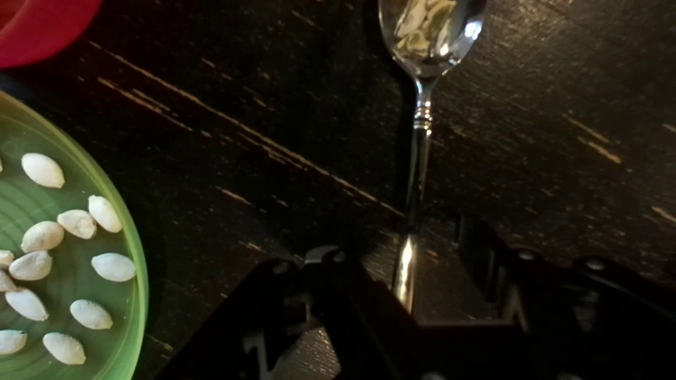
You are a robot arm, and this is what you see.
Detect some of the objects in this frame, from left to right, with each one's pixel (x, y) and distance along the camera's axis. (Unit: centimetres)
- white pumpkin seed: [6, 257], 17.5 cm
- white pumpkin seed: [7, 284], 17.4 cm
- white pumpkin seed: [11, 341], 17.9 cm
- white pumpkin seed: [23, 301], 17.7 cm
- red bowl: [31, 31], 12.7 cm
- white pumpkin seed: [34, 266], 17.3 cm
- white pumpkin seed: [42, 169], 17.0 cm
- white pumpkin seed: [43, 235], 17.2 cm
- white pumpkin seed: [65, 348], 18.1 cm
- white pumpkin seed: [80, 223], 17.3 cm
- white pumpkin seed: [90, 314], 17.9 cm
- white pumpkin seed: [100, 208], 17.1 cm
- green plate: [113, 353], 18.3 cm
- white pumpkin seed: [114, 267], 17.5 cm
- white pumpkin seed: [411, 20], 15.9 cm
- silver metal spoon: [427, 38], 15.9 cm

